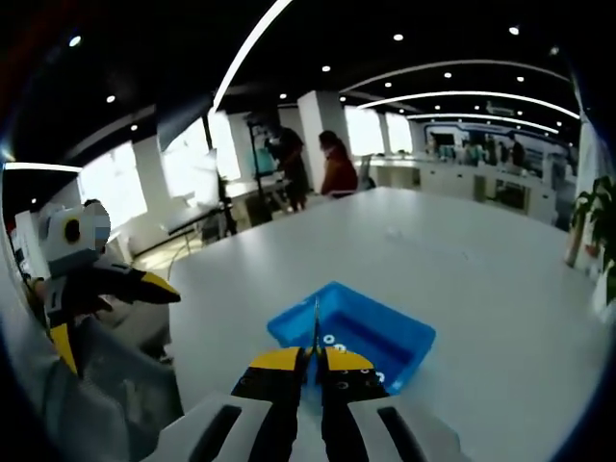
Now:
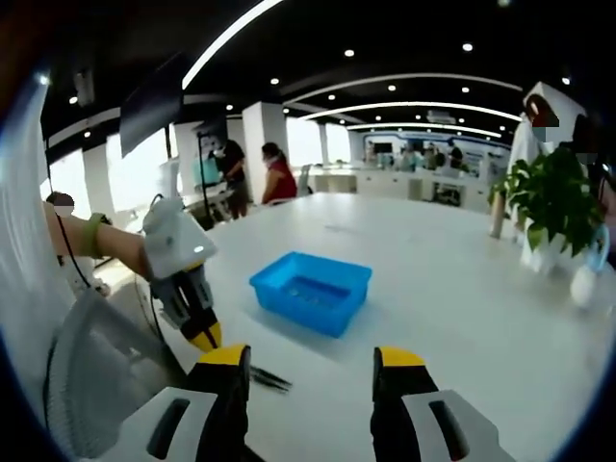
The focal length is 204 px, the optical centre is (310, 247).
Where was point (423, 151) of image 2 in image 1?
[484, 144]
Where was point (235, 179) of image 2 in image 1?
[292, 168]
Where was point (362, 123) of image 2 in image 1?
[421, 113]
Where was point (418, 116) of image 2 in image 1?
[477, 107]
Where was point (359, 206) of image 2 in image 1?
[422, 208]
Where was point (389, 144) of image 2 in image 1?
[450, 136]
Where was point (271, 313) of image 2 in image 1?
hidden
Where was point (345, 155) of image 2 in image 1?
[407, 145]
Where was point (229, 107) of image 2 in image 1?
[283, 96]
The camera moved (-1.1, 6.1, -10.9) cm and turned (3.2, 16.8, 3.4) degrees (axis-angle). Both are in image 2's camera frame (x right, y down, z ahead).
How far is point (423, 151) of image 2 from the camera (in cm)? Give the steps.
Same point in image 1: (484, 144)
Lens distortion: too large to triangulate
Estimated depth ≈ 448.4 cm
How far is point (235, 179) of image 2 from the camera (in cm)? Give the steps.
Same point in image 1: (292, 168)
Lens distortion: too large to triangulate
Estimated depth ≈ 246.8 cm
